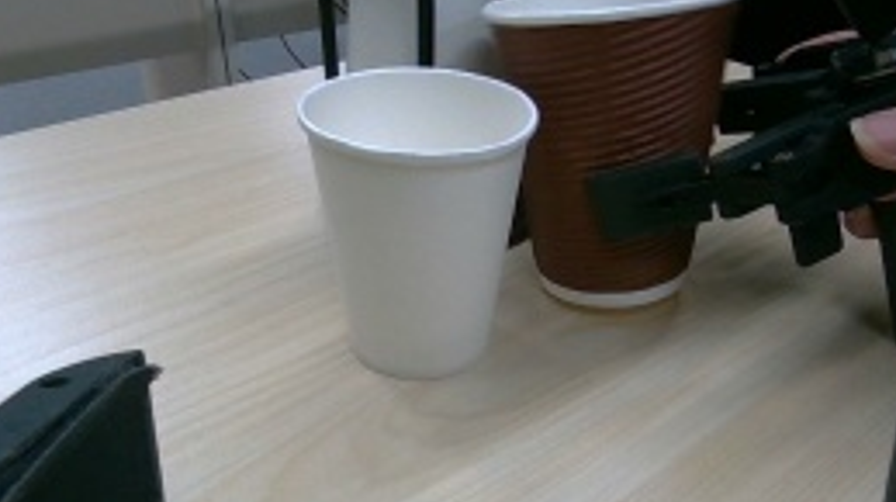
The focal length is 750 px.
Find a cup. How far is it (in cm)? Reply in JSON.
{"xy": [420, 133], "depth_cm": 27.3}
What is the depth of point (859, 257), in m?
0.34
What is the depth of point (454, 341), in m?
0.26
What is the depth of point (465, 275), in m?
0.24
